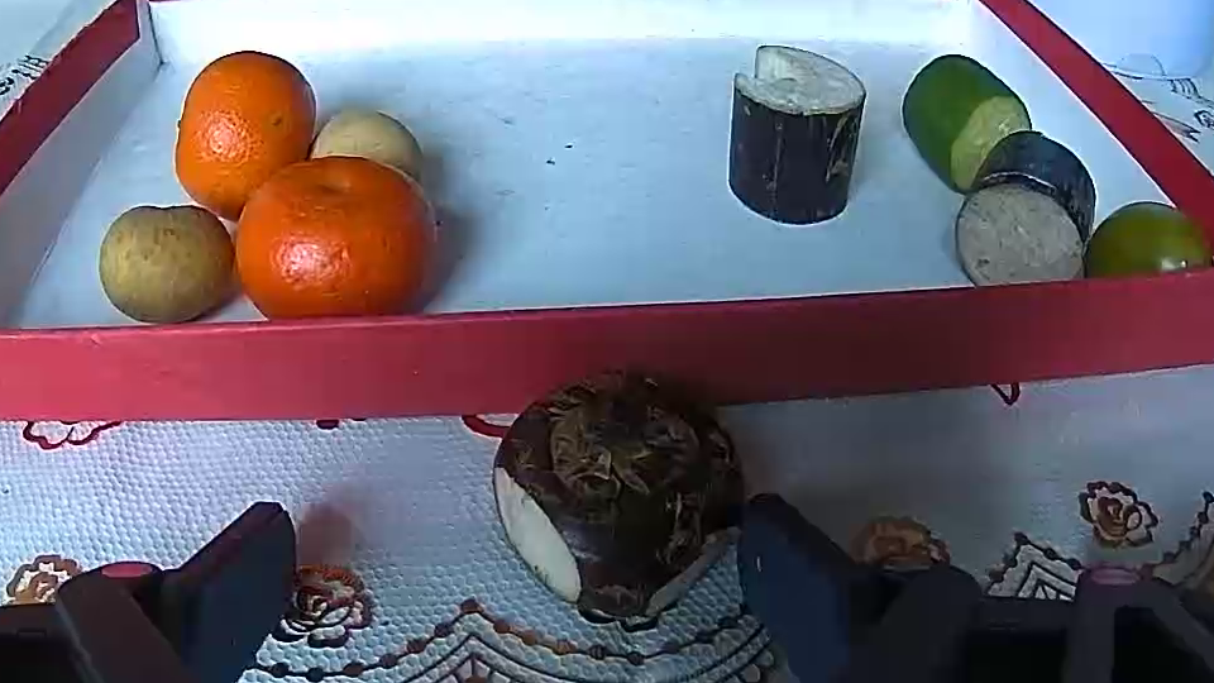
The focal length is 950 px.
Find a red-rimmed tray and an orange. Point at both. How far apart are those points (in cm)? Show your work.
Red-rimmed tray: pixel (563, 81), depth ≈ 30.5 cm
Orange: pixel (338, 235), depth ≈ 19.2 cm
Offset in the image plane ≈ 7.7 cm
Depth offset = 30.5 − 19.2 = 11.3 cm
Straight-line distance = √(offset in the image plane² + depth offset²) = √(7.7² + 11.3²) = 13.7 cm
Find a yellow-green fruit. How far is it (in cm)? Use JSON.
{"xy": [162, 264], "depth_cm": 19.8}
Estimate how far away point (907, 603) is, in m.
0.089
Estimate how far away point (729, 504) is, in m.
0.147
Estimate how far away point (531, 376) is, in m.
0.180
